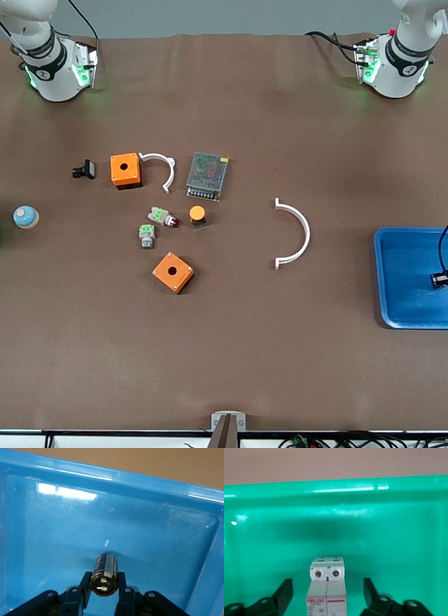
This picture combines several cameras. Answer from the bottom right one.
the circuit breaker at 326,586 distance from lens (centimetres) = 13.3
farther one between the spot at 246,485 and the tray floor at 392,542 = tray floor at 392,542
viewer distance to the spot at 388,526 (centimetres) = 17.6
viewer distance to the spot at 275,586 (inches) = 7.3
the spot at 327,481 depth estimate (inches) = 5.3
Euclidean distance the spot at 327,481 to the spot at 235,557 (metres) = 0.159
